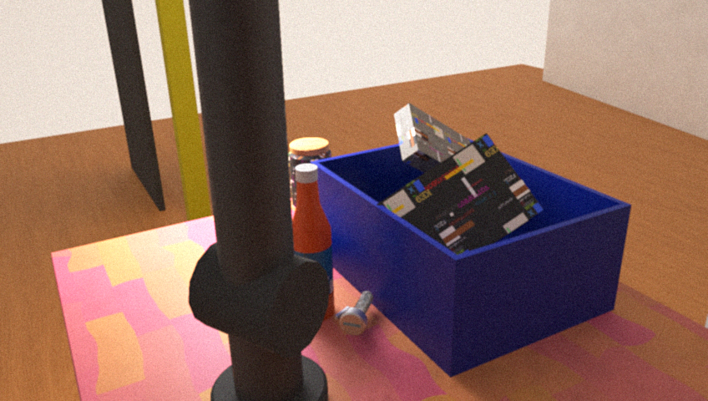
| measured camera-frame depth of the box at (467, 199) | 86.6 centimeters. |
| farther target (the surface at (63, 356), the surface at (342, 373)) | The surface at (63, 356). |
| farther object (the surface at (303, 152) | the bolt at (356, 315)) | The surface at (303, 152). |
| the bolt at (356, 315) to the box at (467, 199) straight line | 22.4 centimeters. |
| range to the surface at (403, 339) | 86.2 centimeters. |
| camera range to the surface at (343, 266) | 101.1 centimeters. |
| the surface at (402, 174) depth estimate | 113.4 centimeters. |
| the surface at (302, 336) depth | 66.5 centimeters. |
